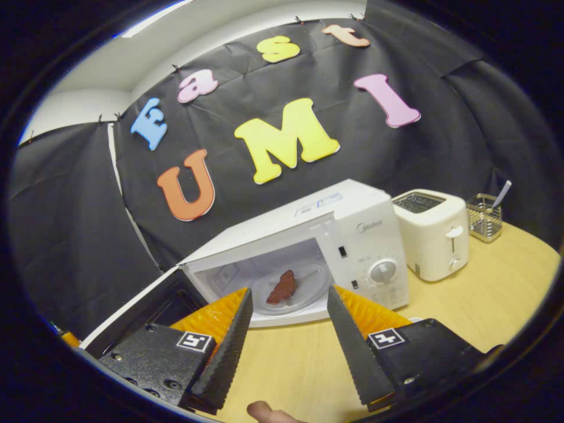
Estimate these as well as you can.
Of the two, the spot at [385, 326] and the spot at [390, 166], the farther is the spot at [390, 166].
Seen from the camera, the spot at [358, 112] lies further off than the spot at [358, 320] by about 20.2 in.
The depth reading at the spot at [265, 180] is 29.2 in.
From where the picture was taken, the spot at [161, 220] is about 30.0 in away.
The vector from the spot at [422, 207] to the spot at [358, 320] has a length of 15.9 in.
